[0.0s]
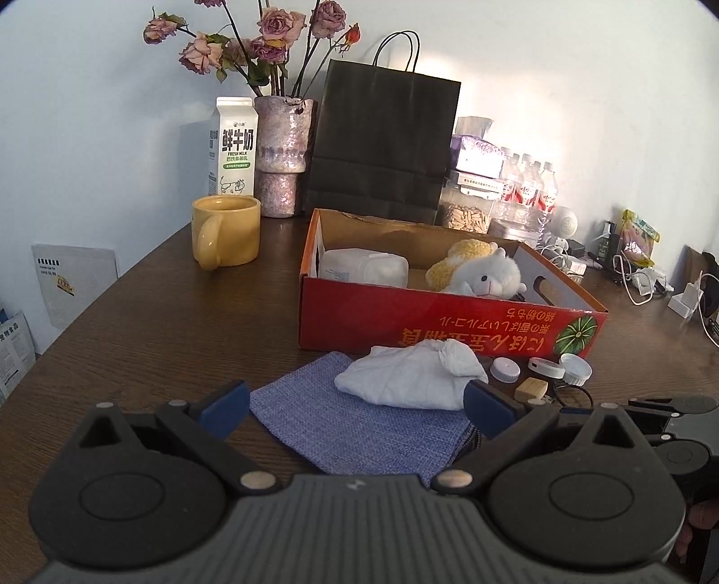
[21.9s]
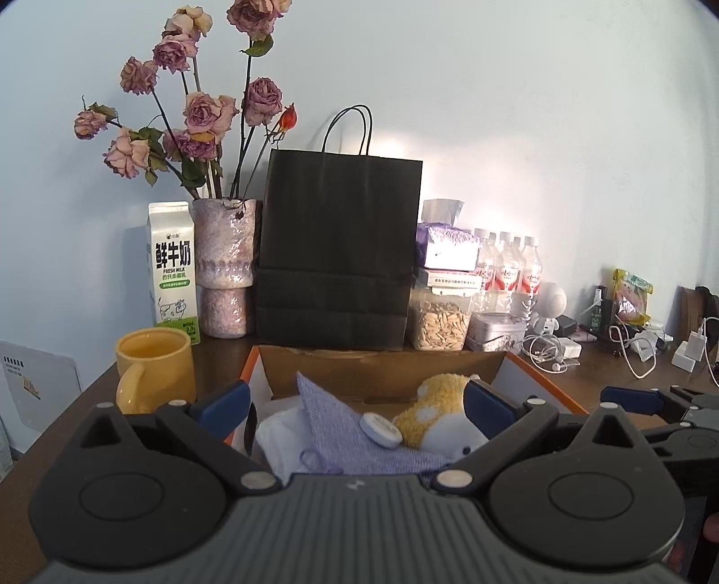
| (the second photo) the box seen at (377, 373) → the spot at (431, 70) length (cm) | 59.9 |
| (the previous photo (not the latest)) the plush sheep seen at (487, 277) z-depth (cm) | 31.5 |
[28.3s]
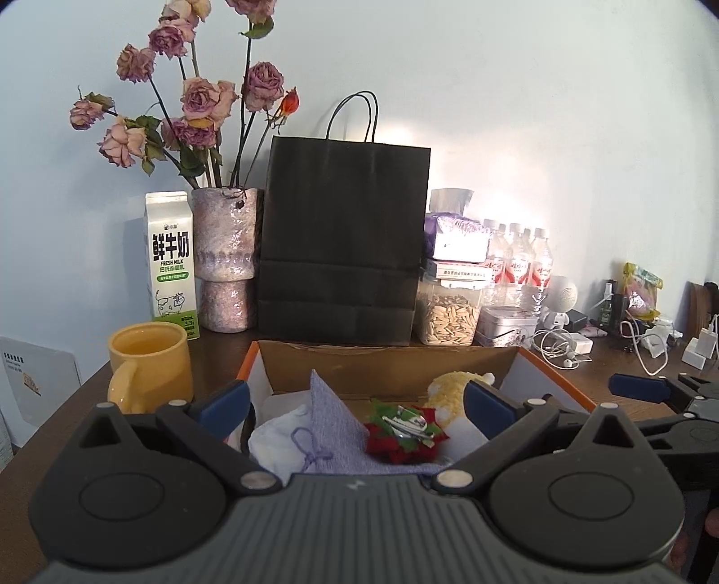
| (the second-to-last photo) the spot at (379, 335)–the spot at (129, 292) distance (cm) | 55.4 |
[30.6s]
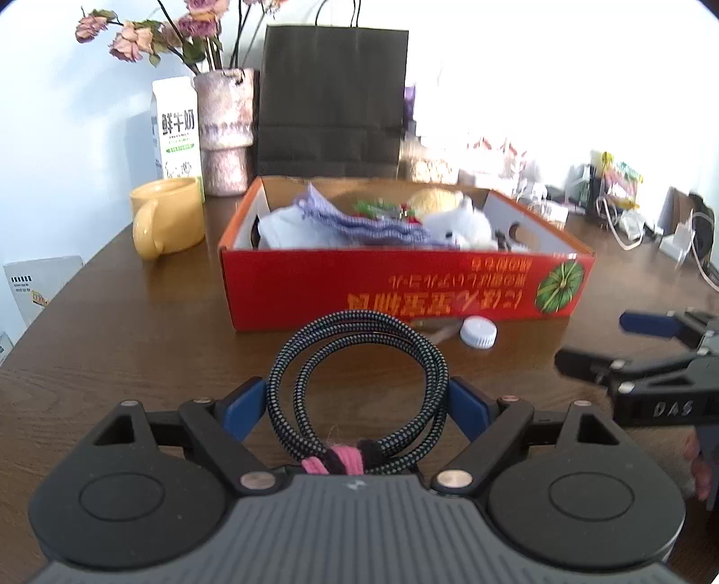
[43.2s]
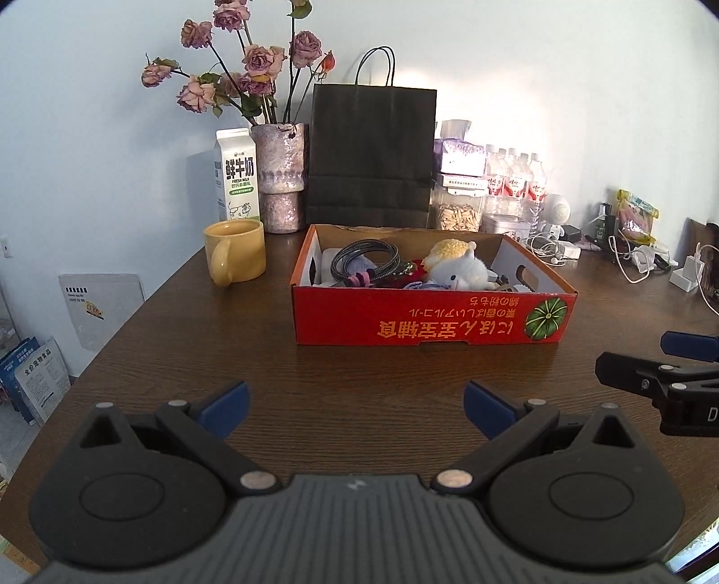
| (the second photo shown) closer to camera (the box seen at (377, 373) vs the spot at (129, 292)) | box seen at (377, 373) |
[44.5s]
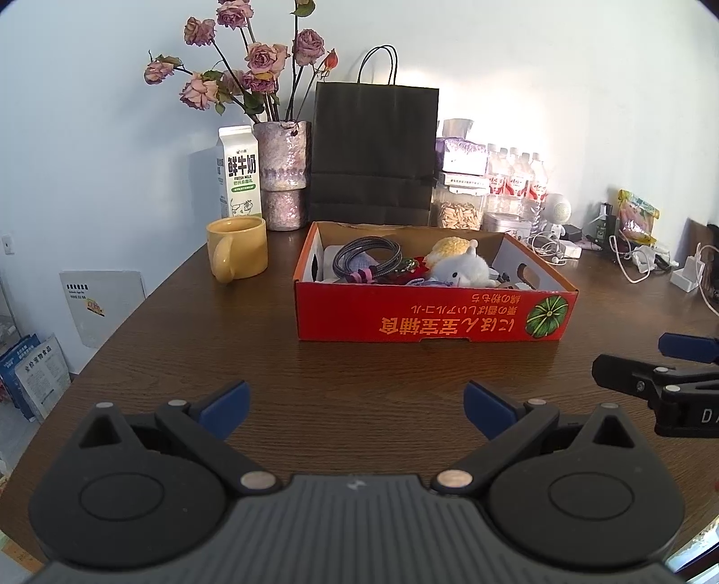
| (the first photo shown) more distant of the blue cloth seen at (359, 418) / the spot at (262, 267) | spot at (262, 267) |
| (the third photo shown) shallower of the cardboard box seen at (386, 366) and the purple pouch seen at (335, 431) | purple pouch |
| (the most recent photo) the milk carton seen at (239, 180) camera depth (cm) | 60.1 |
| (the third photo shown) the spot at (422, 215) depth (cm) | 50.0 |
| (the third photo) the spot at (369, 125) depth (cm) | 53.9 |
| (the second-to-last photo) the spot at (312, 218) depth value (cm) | 69.8 |
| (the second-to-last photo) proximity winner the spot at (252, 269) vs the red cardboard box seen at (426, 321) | red cardboard box seen at (426, 321) |
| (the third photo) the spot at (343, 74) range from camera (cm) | 52.8 |
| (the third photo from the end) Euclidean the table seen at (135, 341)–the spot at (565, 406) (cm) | 33.6 |
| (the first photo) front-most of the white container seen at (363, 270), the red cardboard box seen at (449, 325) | red cardboard box |
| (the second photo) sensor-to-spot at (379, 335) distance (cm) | 57.4 |
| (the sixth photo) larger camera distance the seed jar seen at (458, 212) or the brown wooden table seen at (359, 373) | seed jar |
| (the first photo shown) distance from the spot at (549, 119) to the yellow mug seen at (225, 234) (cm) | 76.8 |
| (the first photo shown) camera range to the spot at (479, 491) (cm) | 5.8 |
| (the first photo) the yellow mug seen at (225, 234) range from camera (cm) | 38.7 |
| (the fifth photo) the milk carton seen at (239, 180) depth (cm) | 59.9 |
